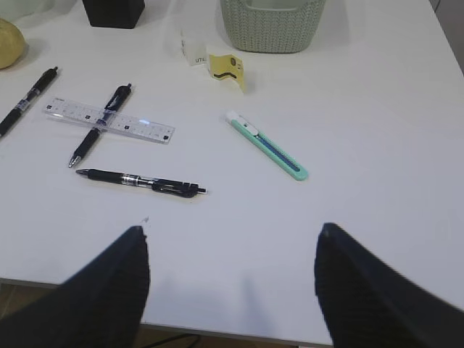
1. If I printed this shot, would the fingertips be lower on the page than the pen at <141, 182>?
Yes
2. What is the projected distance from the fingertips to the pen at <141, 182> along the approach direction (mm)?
Approximately 246 millimeters
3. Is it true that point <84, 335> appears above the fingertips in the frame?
No
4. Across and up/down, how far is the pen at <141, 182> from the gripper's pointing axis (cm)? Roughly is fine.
9 centimeters to the left, 11 centimeters down
